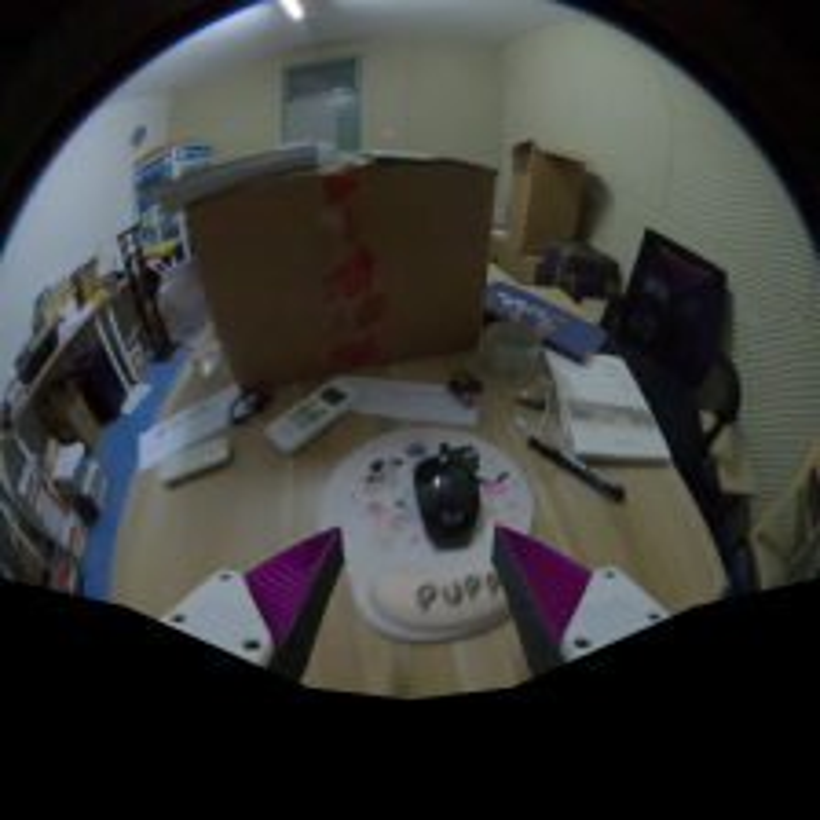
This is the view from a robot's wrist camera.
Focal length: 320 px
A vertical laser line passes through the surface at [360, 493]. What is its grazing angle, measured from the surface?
roughly 89 deg
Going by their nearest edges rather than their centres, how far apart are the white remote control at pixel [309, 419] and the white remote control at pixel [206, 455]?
roughly 5.0 centimeters
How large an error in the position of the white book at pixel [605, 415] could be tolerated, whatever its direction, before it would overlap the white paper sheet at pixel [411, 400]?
roughly 12.0 centimeters
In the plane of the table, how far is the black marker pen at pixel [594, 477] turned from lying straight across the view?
roughly 45 deg
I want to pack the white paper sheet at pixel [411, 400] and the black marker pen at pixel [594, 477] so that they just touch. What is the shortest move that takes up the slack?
roughly 7.7 centimeters
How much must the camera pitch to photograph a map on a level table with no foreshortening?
roughly 47 deg
